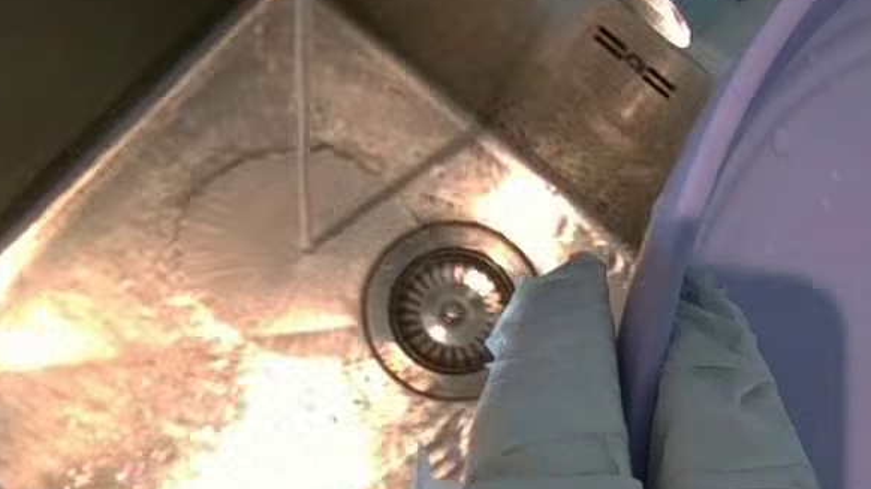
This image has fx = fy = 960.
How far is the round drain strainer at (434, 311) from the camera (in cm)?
65.7
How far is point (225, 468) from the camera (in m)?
0.601
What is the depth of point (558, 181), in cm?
65.8
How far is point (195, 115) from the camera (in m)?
0.632
